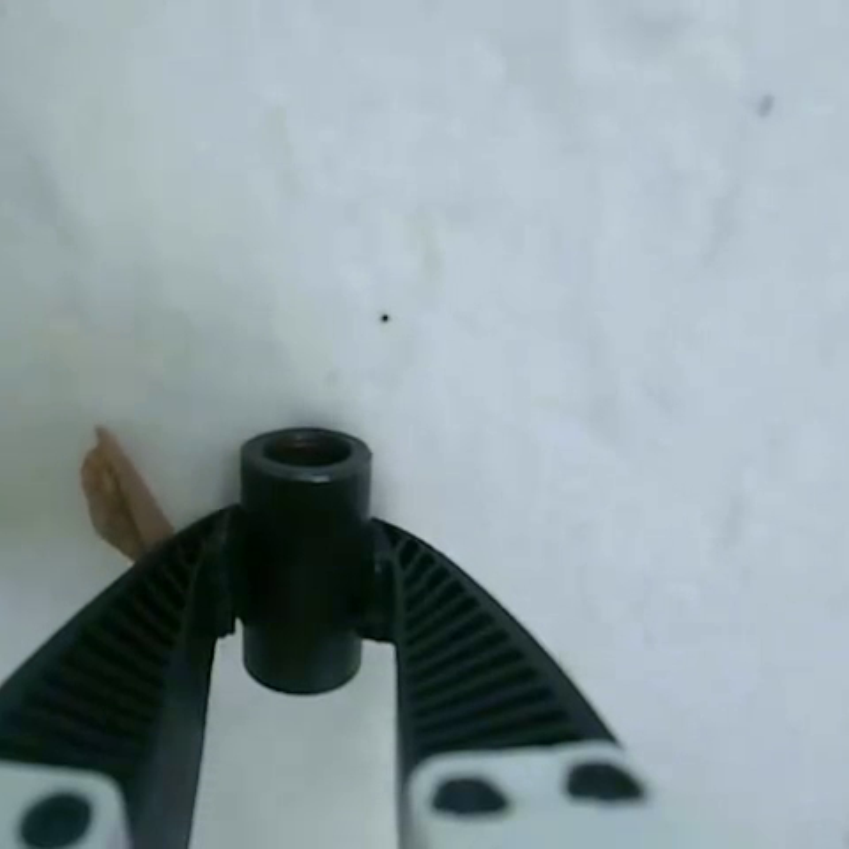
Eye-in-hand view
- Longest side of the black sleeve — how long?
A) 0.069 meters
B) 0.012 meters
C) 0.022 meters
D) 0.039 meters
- D) 0.039 meters
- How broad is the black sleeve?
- 0.017 meters.
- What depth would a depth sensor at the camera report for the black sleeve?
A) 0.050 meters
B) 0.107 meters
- B) 0.107 meters
